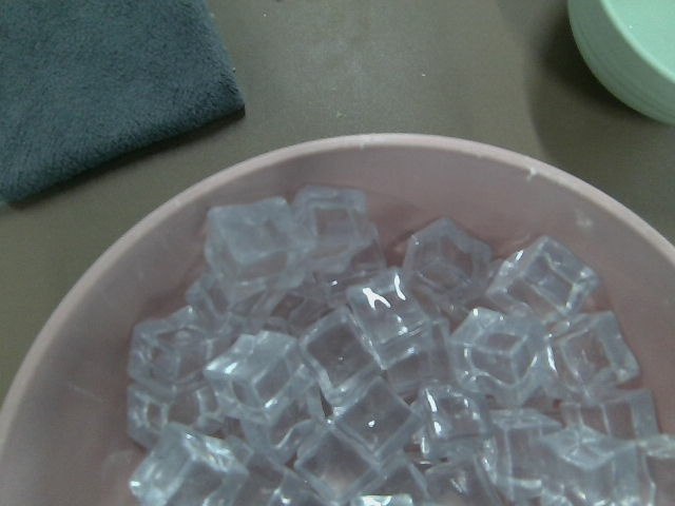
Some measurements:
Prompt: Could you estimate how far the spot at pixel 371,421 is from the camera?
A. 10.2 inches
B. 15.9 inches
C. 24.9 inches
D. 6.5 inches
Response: D. 6.5 inches

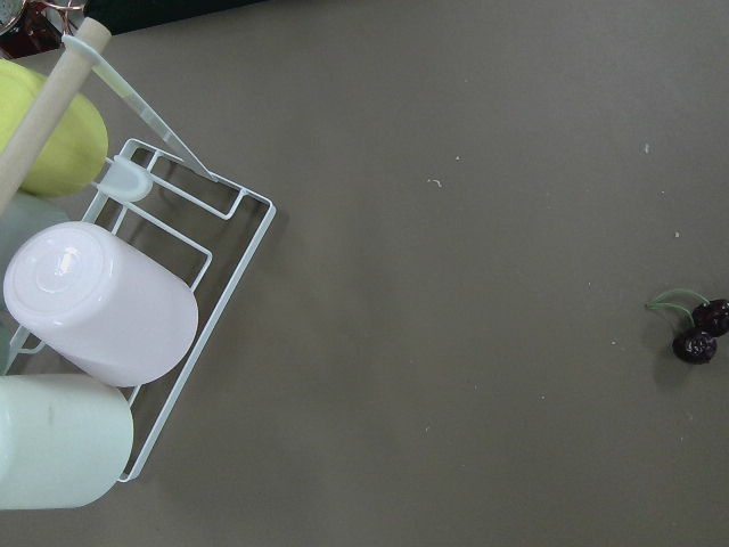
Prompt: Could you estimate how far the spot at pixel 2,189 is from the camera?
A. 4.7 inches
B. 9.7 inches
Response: B. 9.7 inches

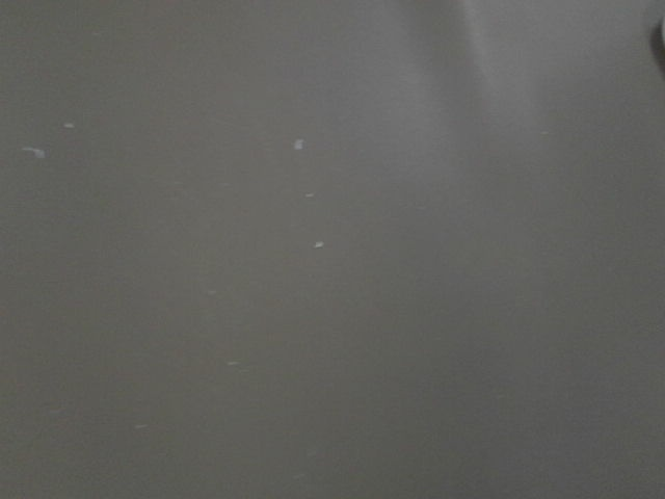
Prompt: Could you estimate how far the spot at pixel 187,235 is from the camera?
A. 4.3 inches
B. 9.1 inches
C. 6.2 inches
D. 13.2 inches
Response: D. 13.2 inches

